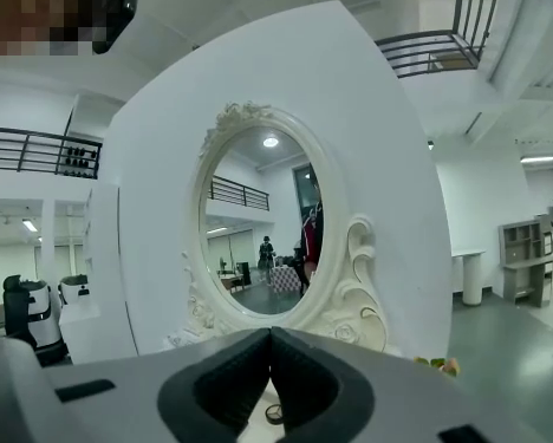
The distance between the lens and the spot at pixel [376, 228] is 346 mm.
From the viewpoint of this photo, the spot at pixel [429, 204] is 304 mm away.
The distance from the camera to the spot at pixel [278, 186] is 493 mm.
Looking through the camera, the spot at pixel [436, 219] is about 296 mm away.
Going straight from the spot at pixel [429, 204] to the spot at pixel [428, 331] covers 266 mm.
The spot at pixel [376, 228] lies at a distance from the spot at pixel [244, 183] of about 400 mm.
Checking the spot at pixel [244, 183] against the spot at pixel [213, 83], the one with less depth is the spot at pixel [244, 183].
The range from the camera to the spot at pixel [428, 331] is 269 mm.
